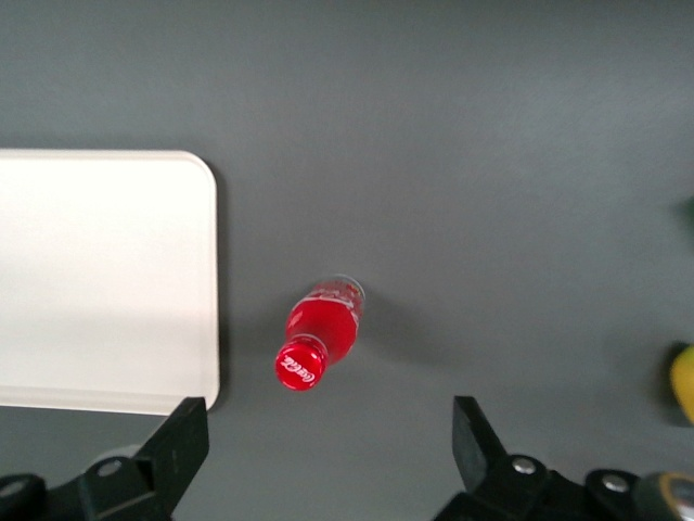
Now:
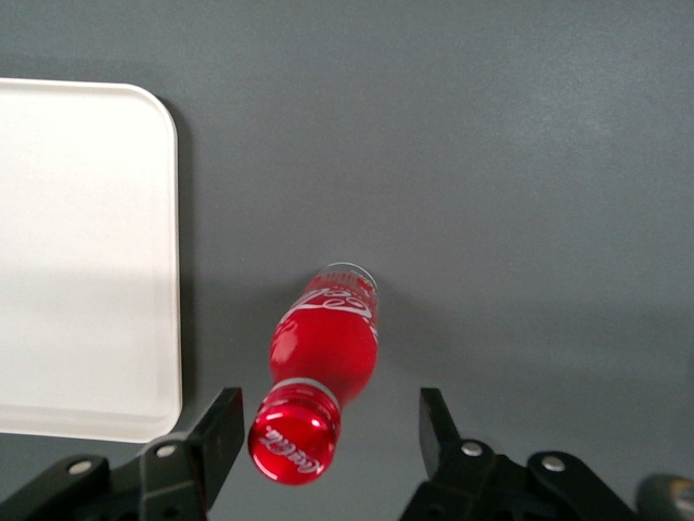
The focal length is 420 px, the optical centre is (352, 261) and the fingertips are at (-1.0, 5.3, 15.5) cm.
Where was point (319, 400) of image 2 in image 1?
[314, 343]
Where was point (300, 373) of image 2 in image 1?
[304, 332]
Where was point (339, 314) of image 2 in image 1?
[330, 303]
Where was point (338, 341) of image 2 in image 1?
[328, 318]
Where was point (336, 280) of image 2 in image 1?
[331, 285]
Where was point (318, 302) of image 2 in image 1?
[316, 296]
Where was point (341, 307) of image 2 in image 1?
[331, 299]
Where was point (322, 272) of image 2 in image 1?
[322, 281]
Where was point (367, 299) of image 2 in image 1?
[352, 297]
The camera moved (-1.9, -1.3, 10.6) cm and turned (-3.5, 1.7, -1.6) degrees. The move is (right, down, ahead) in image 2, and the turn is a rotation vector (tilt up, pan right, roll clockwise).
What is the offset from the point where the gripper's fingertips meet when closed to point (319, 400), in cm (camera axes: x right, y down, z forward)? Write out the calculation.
In image 1: (314, 343)
Lens distortion: small
With the camera's turn undone = (314, 343) rotated by (3.5, -1.7, 1.6) degrees = (300, 316)
Parallax in y = 316 − 400 = -84 px
Pixels from centre = 316 − 261 = 55 px
Depth = (focal length × move down − pixels from centre × move ahead) / parallax = (420 × (-1.3) − 55 × 10.6) / (-84) = (-546 − 583) / (-84) = -1129 / (-84) = 13.4 cm
Right of the camera = (x − centre x) × depth / focal length = (319 − 352) × 13.4 / 420 = -1.1 cm
Down from the camera = (y − centre y) × depth / focal length = (400 − 261) × 13.4 / 420 = 4.4 cm
From the fingertips = (right, down, depth) − fingertips = (-1.1, 4.4, 13.4) − (-1.0, 5.3, 15.5) = (-0.1, -0.9, -2.1) cm
If I closed now, would that point be between the fingertips? maybe
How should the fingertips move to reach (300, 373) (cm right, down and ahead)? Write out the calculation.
In image 1: (304, 332)
Lens distortion: small
With the camera's turn undone = (304, 332) rotated by (3.5, -1.7, 1.6) degrees = (290, 305)
Parallax in y = 305 − 373 = -68 px
Pixels from centre = 305 − 261 = 44 px
Depth = (focal length × move down − pixels from centre × move ahead) / parallax = (420 × (-1.3) − 44 × 10.6) / (-68) = (-546 − 466.4) / (-68) = -1012.4 / (-68) = 14.9 cm
Right of the camera = (x − centre x) × depth / focal length = (300 − 352) × 14.9 / 420 = -1.8 cm
Down from the camera = (y − centre y) × depth / focal length = (373 − 261) × 14.9 / 420 = 4.0 cm
From the fingertips = (right, down, depth) − fingertips = (-1.8, 4.0, 14.9) − (-1.0, 5.3, 15.5) = (-0.8, -1.3, -0.6) cm
If I closed now, would that point be between the fingertips? maybe
